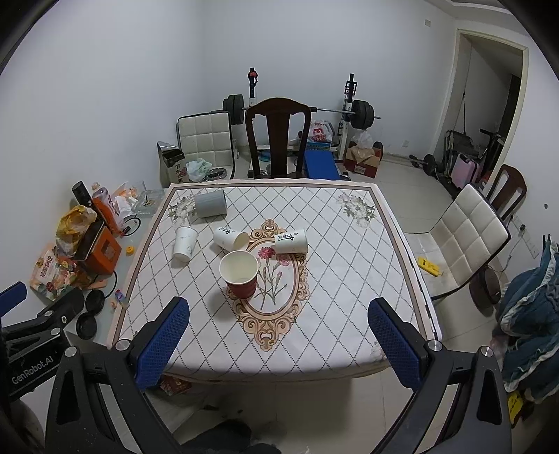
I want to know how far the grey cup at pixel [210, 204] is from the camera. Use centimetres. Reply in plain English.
The camera is 67.1 centimetres from the grey cup at pixel [210, 204].
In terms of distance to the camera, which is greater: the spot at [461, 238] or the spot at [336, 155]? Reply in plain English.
The spot at [336, 155] lies farther out.
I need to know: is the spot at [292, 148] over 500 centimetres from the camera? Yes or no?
no
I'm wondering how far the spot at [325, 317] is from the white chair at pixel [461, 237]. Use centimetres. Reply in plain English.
Approximately 93.3 centimetres.
